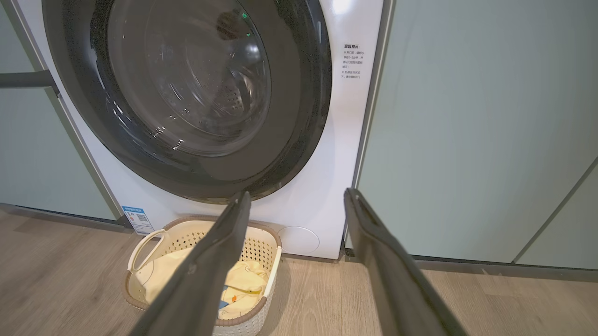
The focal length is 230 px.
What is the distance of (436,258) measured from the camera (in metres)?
0.573

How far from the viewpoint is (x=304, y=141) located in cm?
36.8

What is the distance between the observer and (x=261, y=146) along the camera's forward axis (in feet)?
1.334

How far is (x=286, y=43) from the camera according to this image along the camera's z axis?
1.026 feet

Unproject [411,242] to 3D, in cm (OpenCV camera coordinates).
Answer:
(27.1, 17.7, 53.6)

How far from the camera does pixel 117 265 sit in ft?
2.048

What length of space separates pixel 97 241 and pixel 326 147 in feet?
2.579

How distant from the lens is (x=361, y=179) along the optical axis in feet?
1.476

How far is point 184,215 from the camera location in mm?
586

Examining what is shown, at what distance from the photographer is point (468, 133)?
375 millimetres

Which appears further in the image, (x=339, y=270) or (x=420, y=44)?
(x=339, y=270)

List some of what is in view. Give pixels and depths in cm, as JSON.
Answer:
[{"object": "door", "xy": [186, 93], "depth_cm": 42.0}]

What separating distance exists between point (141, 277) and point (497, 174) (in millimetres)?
694

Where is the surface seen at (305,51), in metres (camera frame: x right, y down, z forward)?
(0.011, -0.158, 0.306)

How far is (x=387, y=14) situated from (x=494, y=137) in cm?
27.4

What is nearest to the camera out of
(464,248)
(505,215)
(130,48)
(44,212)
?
(130,48)

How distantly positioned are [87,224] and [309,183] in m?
0.811

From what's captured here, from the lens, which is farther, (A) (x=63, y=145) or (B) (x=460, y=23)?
(A) (x=63, y=145)
